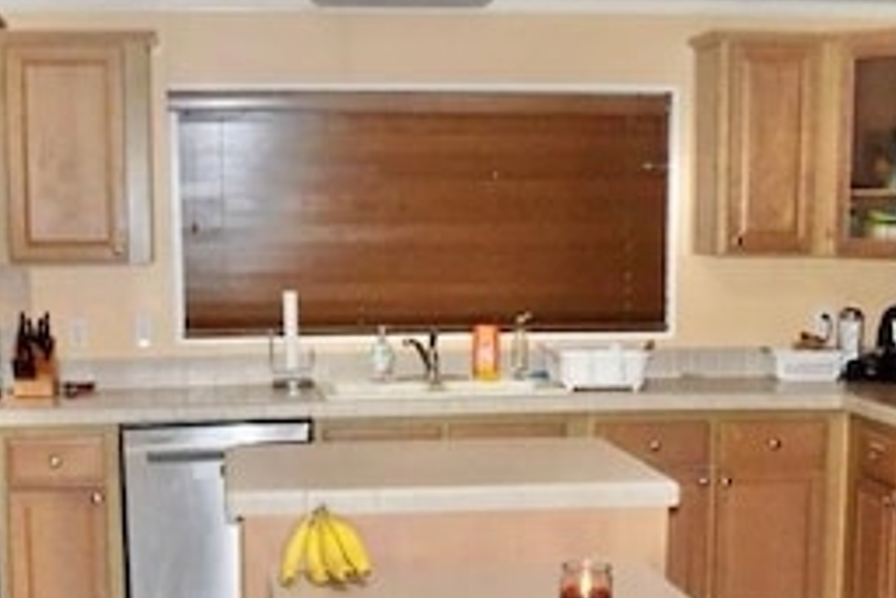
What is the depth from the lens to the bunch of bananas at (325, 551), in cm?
244.5
